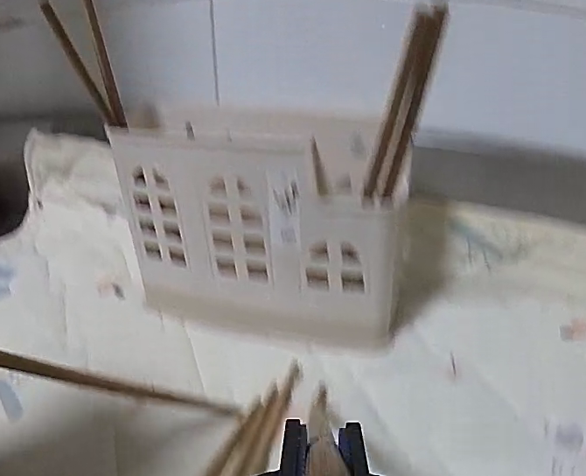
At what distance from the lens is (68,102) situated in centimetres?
52.7

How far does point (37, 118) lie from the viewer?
0.533 meters

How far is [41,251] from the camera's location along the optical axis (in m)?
0.473

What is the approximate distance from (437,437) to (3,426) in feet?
0.890

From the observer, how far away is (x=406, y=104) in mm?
235

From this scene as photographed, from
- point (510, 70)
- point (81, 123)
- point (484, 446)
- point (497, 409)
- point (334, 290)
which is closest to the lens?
point (484, 446)

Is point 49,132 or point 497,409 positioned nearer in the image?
point 497,409

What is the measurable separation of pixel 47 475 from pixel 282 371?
0.530 feet

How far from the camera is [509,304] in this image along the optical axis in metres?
0.380

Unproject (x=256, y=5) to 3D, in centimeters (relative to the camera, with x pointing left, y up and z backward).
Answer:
(3.1, 19.2, -41.5)

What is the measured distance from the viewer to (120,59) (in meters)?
0.482

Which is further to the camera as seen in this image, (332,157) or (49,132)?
(49,132)

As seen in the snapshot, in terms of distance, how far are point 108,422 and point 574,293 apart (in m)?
0.342

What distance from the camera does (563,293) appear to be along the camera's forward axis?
37.1 cm

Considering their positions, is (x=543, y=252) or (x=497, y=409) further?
(x=543, y=252)

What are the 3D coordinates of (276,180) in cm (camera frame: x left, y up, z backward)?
(0.9, 3.3, -30.8)

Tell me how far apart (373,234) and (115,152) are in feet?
0.587

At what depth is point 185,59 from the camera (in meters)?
0.460

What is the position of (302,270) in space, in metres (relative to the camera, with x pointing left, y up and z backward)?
(-0.006, -0.020, -0.337)

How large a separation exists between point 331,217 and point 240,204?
0.055 m

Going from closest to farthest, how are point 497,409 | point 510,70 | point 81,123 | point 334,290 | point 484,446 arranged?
point 484,446, point 497,409, point 334,290, point 510,70, point 81,123

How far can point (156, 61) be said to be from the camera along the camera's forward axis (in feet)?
1.544

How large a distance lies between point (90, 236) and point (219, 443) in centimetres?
27.7
